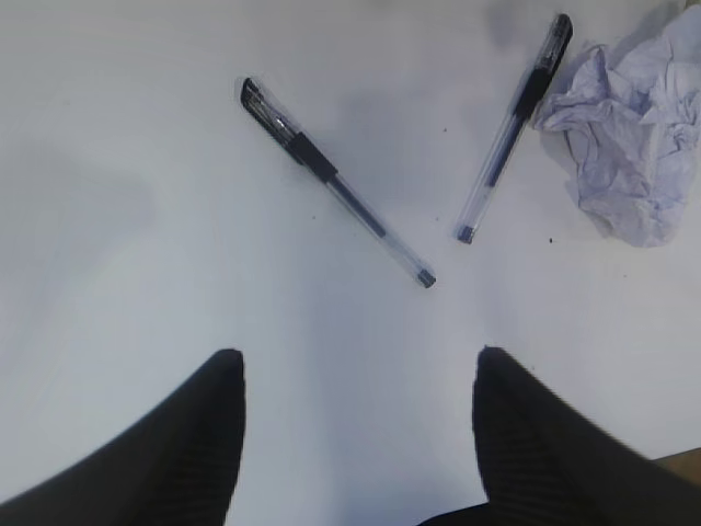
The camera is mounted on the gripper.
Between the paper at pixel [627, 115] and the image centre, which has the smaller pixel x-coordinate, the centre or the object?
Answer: the centre
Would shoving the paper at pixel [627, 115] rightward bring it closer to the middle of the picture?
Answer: no
